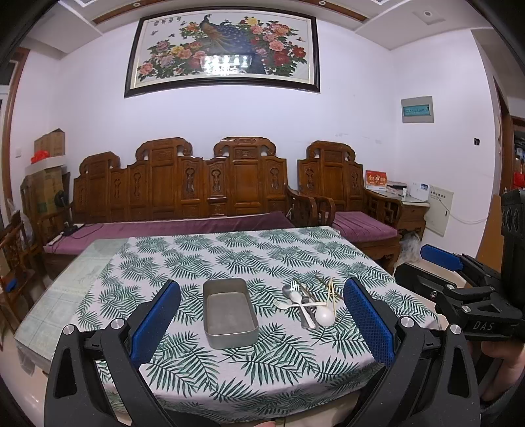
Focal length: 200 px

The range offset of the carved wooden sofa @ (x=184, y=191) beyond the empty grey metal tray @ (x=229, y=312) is 106 cm.
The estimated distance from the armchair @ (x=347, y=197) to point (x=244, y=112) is 122 cm.
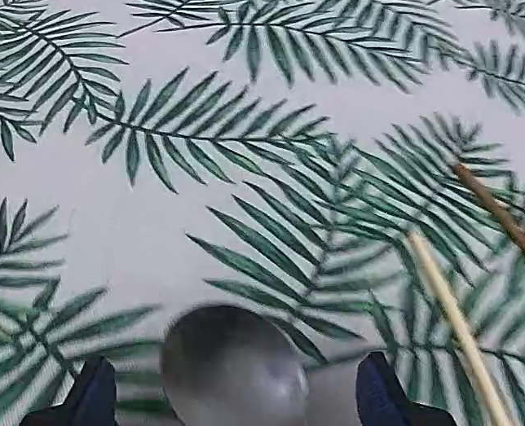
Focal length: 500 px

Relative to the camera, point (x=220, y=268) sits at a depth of 18 cm.
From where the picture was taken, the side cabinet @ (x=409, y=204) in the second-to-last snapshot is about 145 cm away.
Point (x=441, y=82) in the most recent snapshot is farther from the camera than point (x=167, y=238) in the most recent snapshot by 8 cm.
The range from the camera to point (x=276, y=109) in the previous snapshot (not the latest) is 156 cm.
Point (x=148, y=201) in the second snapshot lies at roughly 20 cm from the camera.
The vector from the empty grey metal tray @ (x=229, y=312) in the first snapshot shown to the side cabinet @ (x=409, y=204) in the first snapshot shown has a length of 174 cm.
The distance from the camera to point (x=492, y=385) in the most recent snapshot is 16 cm.
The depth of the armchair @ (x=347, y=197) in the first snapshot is 180 cm.
